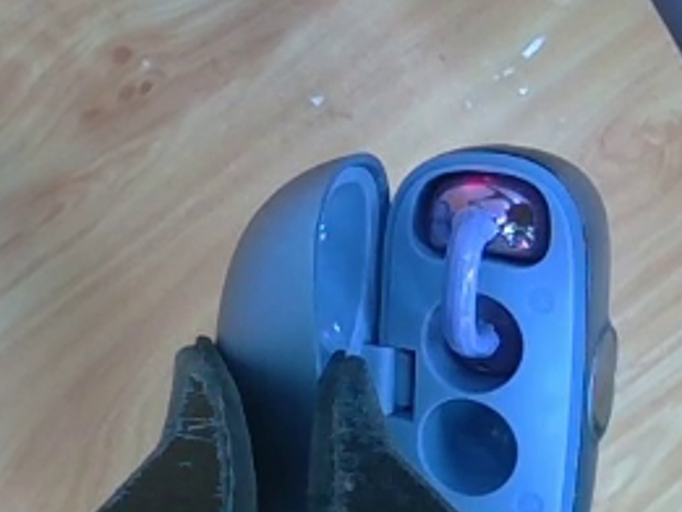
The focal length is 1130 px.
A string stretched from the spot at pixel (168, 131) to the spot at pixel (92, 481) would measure one hundred five millimetres.
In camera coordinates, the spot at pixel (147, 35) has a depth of three hundred twenty-one millimetres.
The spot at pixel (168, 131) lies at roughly three hundred twenty-five millimetres from the camera.
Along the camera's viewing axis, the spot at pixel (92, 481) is three hundred twenty-nine millimetres out.
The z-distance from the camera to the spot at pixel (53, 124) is three hundred seventeen millimetres.
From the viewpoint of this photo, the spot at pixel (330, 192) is one hundred thirty-six millimetres away.
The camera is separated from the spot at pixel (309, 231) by one hundred thirty-three millimetres.
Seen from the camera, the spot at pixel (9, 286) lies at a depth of three hundred eighteen millimetres.
